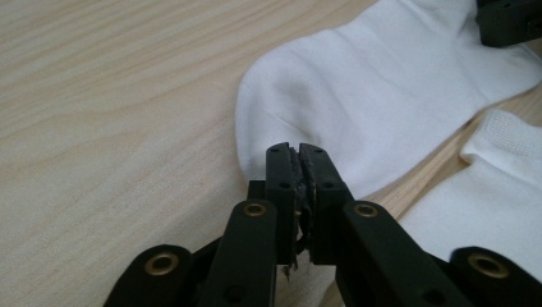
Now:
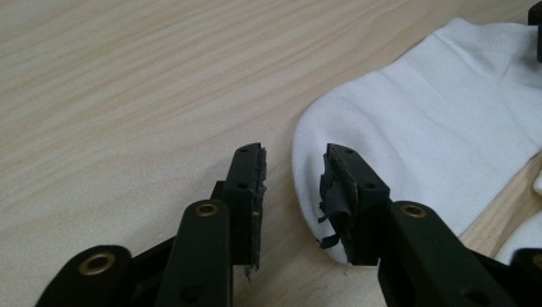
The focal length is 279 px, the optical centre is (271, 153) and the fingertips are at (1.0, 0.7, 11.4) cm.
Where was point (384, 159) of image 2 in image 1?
[325, 110]
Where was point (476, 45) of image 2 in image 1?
[432, 4]
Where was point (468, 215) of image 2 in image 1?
[407, 162]
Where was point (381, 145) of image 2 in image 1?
[325, 98]
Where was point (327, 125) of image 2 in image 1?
[273, 78]
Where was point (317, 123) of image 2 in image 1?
[264, 75]
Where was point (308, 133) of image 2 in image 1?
[253, 85]
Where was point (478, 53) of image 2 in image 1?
[435, 11]
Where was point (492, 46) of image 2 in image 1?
[448, 5]
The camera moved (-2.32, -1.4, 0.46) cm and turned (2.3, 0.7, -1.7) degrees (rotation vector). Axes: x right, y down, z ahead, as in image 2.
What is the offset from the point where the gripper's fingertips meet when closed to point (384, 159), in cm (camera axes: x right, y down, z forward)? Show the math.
Same point in image 1: (325, 110)
Lens distortion: small
Corrected for the turn = (325, 110) rotated by (-2.3, -0.7, 1.7) degrees = (322, 123)
Shift in x = 322 - 384 = -62 px
Pixels from centre = 322 - 271 = 51 px
Depth = (focal length * move right - pixels from centre * move ahead) / shift = (279 * (-2.32) - 51 * 0.46) / (-62) = (-647.28 - 23.46) / (-62) = -670.74 / (-62) = 10.8 cm
Right of the camera = (x - centre x) * depth / focal length = (384 - 271) * 10.8 / 279 = 4.4 cm
Down from the camera = (y - centre y) * depth / focal length = (159 - 153) * 10.8 / 279 = 0.2 cm
From the fingertips = (right, down, depth) - fingertips = (4.4, 0.2, 10.8) - (1.0, 0.7, 11.4) = (3.4, -0.5, -0.6) cm
Between the fingers? maybe
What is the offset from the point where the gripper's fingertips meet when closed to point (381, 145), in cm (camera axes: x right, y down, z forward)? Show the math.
Same point in image 1: (325, 98)
Lens distortion: small
Corrected for the turn = (325, 98) rotated by (-2.3, -0.7, 1.7) degrees = (323, 111)
Shift in x = 323 - 381 = -58 px
Pixels from centre = 323 - 271 = 52 px
Depth = (focal length * move right - pixels from centre * move ahead) / shift = (279 * (-2.32) - 52 * 0.46) / (-58) = (-647.28 - 23.92) / (-58) = -671.2 / (-58) = 11.6 cm
Right of the camera = (x - centre x) * depth / focal length = (381 - 271) * 11.6 / 279 = 4.6 cm
Down from the camera = (y - centre y) * depth / focal length = (145 - 153) * 11.6 / 279 = -0.3 cm
From the fingertips = (right, down, depth) - fingertips = (4.6, -0.3, 11.6) - (1.0, 0.7, 11.4) = (3.6, -1.0, 0.2) cm
Between the fingers? maybe
